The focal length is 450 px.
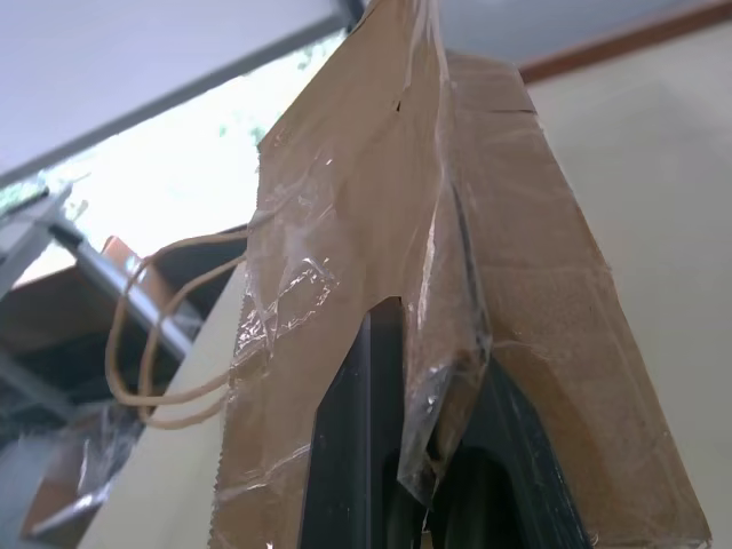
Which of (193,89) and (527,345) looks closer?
(527,345)

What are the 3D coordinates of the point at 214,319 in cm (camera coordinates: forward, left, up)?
(32.4, 10.9, -3.2)

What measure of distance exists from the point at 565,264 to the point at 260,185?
0.153 m

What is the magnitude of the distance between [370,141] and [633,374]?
110 millimetres

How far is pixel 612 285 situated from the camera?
0.115 metres

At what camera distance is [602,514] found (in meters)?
0.076

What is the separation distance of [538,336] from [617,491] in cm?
3.5

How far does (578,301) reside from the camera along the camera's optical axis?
11.0cm

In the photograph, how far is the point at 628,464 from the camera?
0.268ft

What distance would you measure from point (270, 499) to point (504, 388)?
0.072 metres

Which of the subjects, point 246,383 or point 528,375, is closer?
point 528,375

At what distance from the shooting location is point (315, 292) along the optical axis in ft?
0.471

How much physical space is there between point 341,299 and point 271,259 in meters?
0.051

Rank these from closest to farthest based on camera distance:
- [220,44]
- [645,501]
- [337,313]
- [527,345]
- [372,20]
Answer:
[645,501] → [527,345] → [337,313] → [372,20] → [220,44]

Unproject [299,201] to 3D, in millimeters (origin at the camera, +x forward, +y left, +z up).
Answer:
(184, 27, 30)

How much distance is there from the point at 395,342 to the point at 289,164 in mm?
151

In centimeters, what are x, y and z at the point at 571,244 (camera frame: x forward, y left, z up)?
(12.3, -5.6, 0.9)

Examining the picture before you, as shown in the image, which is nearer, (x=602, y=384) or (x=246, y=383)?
(x=602, y=384)

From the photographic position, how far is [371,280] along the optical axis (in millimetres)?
128

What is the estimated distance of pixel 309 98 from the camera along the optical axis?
0.210m

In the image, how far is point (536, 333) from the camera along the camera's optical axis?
4.08 inches

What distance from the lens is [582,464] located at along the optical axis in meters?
0.083

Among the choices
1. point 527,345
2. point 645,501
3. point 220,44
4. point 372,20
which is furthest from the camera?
point 220,44
